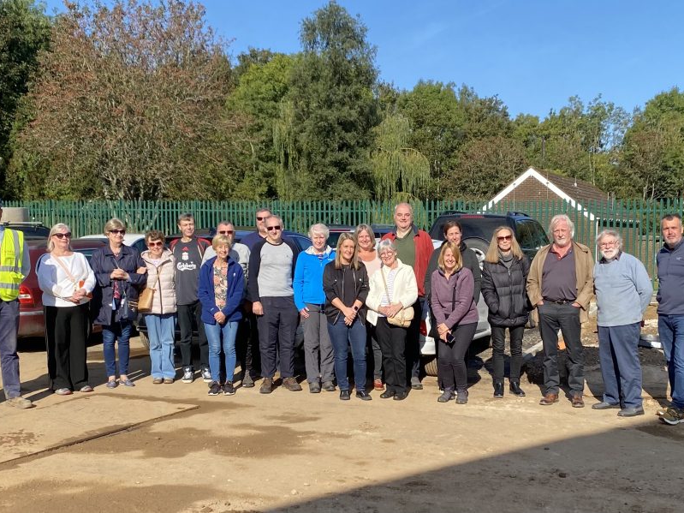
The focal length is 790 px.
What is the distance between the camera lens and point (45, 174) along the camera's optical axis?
38006 millimetres

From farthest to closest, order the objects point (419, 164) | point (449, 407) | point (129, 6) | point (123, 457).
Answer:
point (419, 164)
point (129, 6)
point (449, 407)
point (123, 457)

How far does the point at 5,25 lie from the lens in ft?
128

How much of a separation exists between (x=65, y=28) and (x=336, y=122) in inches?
723

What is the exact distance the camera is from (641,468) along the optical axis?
19.4ft

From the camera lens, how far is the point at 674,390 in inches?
292

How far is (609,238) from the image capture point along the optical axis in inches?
306

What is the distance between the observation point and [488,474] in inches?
226

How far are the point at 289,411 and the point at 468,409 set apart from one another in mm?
1760

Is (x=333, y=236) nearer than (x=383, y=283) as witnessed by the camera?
No

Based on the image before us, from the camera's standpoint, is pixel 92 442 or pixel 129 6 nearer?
pixel 92 442

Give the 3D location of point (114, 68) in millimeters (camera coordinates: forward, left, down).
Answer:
(27938, 8116, -6686)

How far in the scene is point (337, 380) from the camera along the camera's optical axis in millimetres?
8476

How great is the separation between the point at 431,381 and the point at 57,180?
26.6 meters

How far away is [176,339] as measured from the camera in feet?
33.8

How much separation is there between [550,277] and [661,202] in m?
12.1

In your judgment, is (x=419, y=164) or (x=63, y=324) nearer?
(x=63, y=324)

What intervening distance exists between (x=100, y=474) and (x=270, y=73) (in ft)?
181

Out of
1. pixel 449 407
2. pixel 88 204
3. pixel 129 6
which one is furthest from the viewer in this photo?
pixel 129 6

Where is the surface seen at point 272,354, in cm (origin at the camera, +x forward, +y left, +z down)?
(869, 76, 108)

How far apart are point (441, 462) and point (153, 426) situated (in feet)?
8.60

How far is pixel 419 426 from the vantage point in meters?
7.15

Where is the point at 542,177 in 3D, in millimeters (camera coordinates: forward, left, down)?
(46770, -11630, -4582)
